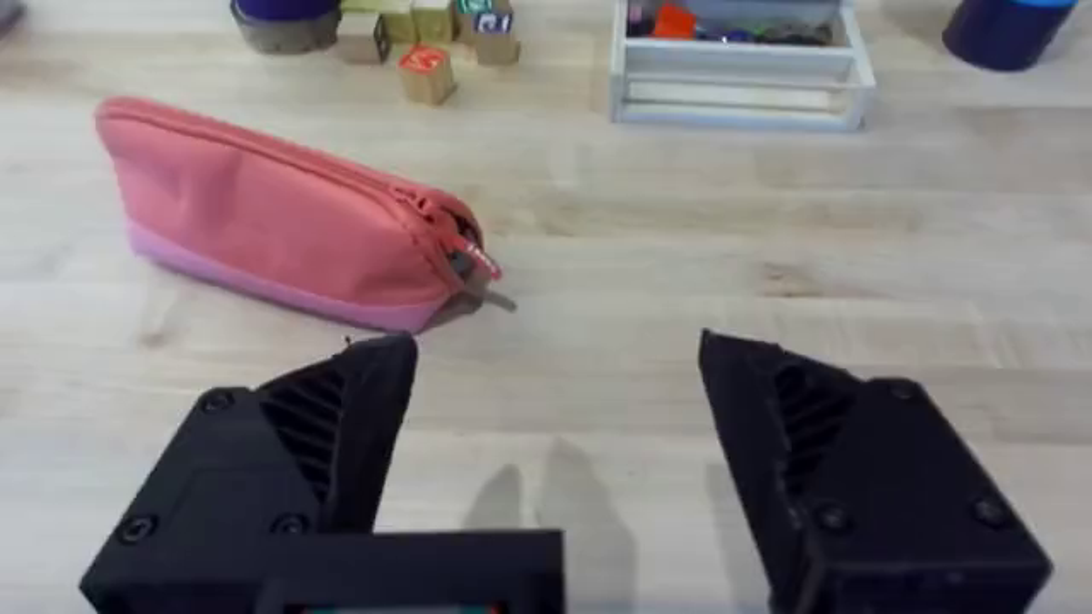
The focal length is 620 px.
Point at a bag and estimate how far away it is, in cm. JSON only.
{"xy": [282, 212], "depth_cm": 32.7}
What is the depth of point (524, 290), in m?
0.384
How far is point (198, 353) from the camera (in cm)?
36.2
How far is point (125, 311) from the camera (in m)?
0.379
